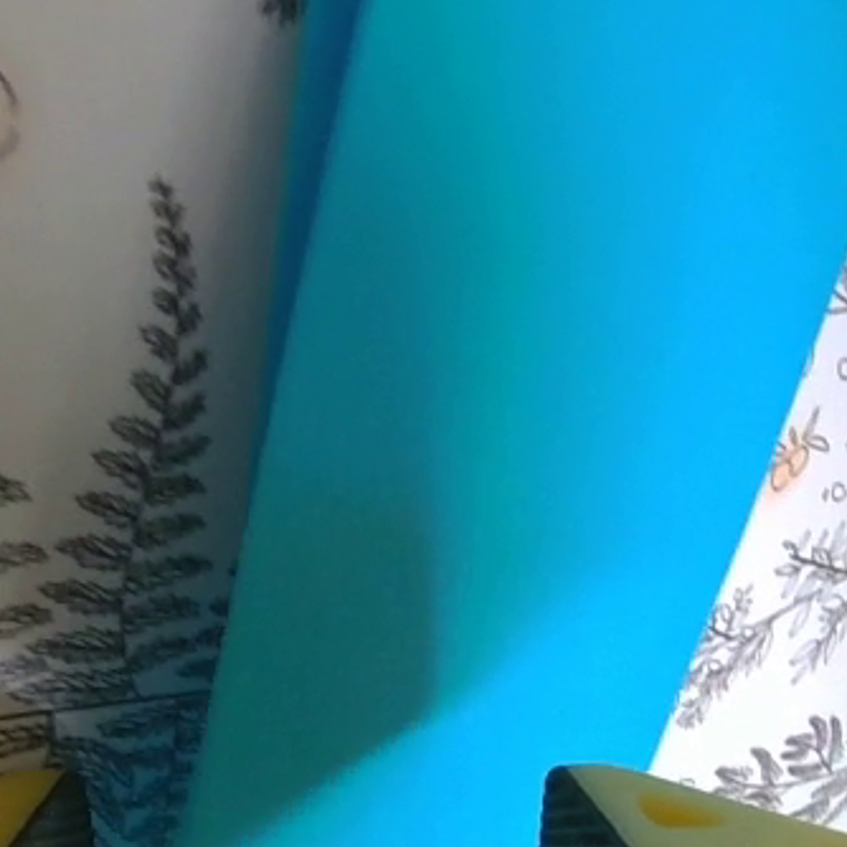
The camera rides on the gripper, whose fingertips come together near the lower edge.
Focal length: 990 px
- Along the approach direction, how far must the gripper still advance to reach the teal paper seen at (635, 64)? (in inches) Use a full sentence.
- The approach-axis offset between the TCP and the teal paper seen at (635, 64) is 1.2 inches.
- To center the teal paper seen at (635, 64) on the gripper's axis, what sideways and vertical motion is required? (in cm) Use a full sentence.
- The alignment correction needed for the teal paper seen at (635, 64) in the tool frame is 3.0 centimeters to the right and 6.4 centimeters up.
